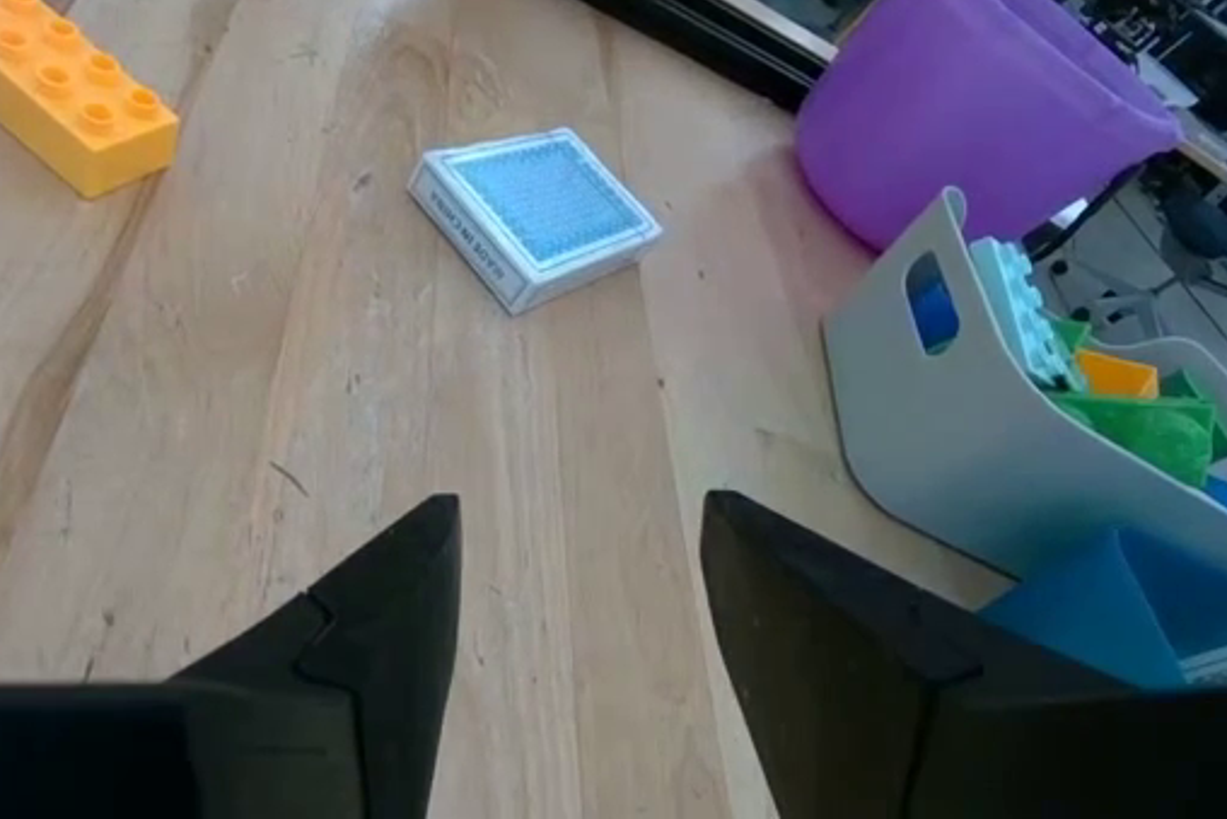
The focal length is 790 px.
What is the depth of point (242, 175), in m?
0.260
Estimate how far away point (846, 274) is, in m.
0.439
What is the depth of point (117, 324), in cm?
20.6
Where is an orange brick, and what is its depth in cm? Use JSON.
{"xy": [51, 85], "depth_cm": 21.3}
